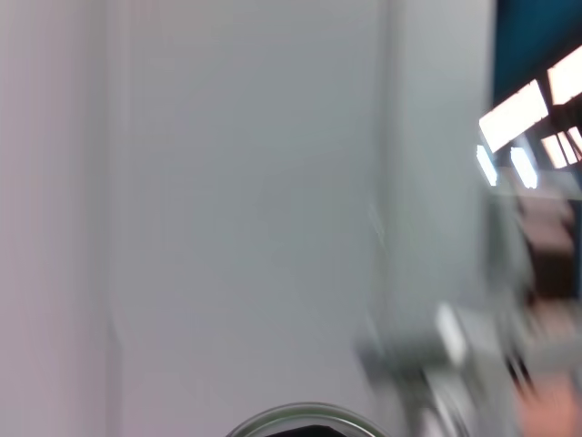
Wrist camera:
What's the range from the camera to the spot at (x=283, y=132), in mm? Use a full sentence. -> In camera coordinates, the spot at (x=283, y=132) has a depth of 799 mm.
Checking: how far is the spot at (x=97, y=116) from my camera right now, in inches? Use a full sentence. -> Seen from the camera, the spot at (x=97, y=116) lies at a depth of 27.8 in.
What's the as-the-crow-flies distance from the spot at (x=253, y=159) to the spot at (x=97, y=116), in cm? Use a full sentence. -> The spot at (x=253, y=159) and the spot at (x=97, y=116) sit about 21.5 cm from each other.
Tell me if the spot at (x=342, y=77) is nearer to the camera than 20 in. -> no
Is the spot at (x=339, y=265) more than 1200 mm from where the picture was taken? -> no
